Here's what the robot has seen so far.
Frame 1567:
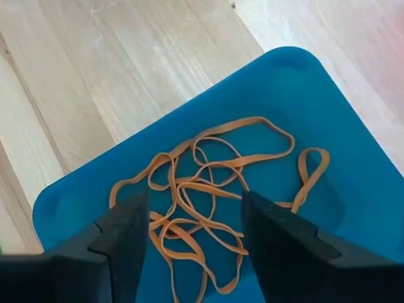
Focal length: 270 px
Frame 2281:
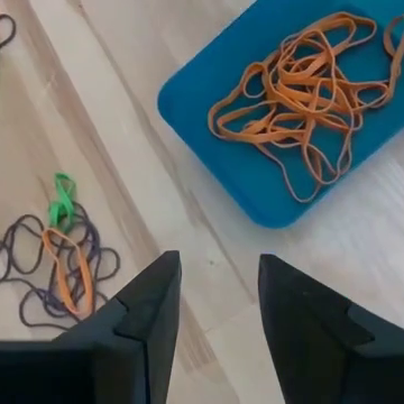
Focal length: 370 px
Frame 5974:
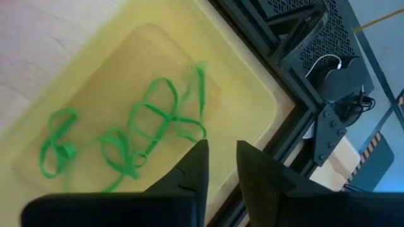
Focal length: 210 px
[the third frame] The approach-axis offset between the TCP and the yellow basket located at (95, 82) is 70 mm.
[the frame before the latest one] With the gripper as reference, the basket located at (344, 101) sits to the right.
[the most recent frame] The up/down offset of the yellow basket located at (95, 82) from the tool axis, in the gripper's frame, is 21 mm up.
